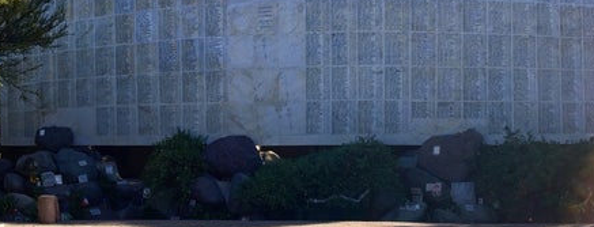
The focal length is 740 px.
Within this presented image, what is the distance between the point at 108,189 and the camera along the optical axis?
59.3ft

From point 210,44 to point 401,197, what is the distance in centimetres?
618

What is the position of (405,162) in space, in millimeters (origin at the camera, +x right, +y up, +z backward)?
(2528, -1143, -17391)

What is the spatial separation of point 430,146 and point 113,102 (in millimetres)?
8463

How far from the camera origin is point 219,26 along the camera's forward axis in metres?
18.5

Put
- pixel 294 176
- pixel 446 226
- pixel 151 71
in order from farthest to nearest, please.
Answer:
1. pixel 151 71
2. pixel 294 176
3. pixel 446 226

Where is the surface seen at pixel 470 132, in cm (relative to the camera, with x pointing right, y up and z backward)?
(402, -44, -1736)

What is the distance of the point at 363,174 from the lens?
52.4 feet

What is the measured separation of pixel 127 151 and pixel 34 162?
283cm

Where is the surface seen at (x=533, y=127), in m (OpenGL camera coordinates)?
(5.85, -0.34, -18.67)

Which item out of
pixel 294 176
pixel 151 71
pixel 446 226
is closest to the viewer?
pixel 446 226

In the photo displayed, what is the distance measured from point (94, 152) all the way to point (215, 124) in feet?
12.3

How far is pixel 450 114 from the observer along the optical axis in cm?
1823

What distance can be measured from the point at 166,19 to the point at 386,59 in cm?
575

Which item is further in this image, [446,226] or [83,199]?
[83,199]

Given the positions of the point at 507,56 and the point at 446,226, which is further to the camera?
the point at 507,56

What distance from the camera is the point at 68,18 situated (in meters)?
20.6

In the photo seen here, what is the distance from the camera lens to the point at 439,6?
1812cm

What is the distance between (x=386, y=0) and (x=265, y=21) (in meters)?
2.95

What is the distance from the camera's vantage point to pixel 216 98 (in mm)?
18499

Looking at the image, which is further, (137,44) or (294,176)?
(137,44)

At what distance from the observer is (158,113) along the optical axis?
19069 mm

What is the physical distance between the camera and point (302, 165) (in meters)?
16.0
